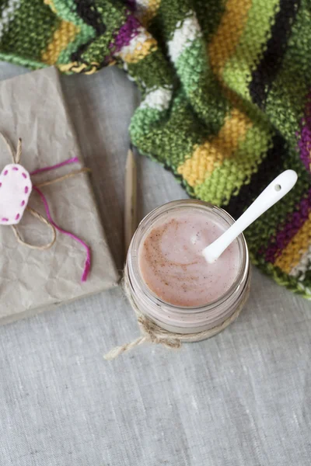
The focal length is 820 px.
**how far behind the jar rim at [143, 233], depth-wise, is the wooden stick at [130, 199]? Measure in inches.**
3.2

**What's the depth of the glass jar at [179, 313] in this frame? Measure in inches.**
18.6

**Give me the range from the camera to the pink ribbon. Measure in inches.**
21.6

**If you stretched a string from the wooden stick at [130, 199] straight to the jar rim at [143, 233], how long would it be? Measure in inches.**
3.3

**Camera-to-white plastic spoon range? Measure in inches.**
17.6

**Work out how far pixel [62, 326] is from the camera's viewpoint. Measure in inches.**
21.8

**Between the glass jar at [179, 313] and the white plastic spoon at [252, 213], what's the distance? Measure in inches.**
2.9

